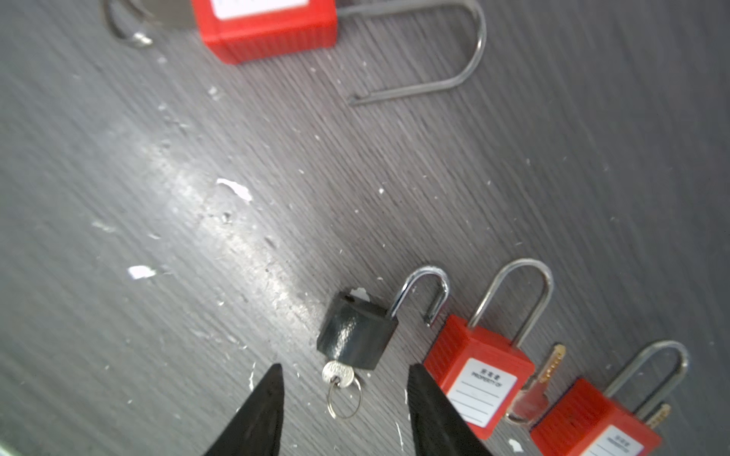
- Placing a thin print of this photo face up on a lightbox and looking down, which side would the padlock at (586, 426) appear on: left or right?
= right
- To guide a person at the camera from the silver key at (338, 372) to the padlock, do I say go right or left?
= right
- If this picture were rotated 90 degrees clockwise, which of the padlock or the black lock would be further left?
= the padlock
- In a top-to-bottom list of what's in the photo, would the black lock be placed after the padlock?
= no
